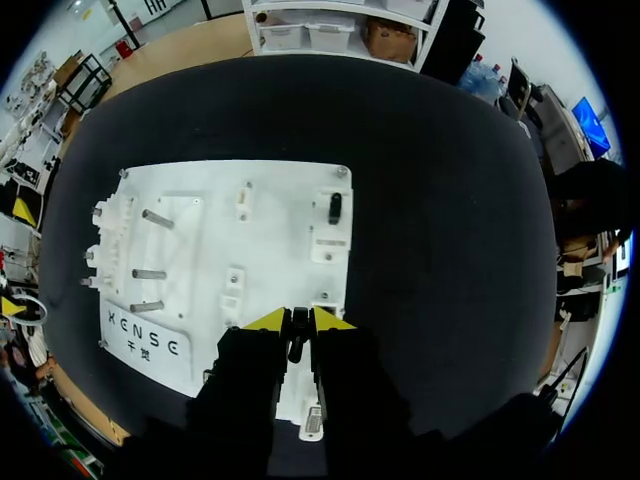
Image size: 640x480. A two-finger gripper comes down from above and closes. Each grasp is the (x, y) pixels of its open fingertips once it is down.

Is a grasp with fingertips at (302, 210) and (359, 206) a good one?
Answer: Yes

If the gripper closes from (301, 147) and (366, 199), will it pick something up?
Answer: No

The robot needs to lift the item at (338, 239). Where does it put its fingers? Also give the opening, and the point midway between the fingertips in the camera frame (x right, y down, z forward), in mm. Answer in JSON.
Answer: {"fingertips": [[297, 218], [364, 225]], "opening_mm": 53, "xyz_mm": [18, -9, 165]}

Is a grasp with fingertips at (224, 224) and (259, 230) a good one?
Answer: No

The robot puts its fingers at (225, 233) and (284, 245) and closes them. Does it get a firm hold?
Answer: No

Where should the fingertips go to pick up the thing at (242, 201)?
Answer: [[231, 195], [265, 199]]

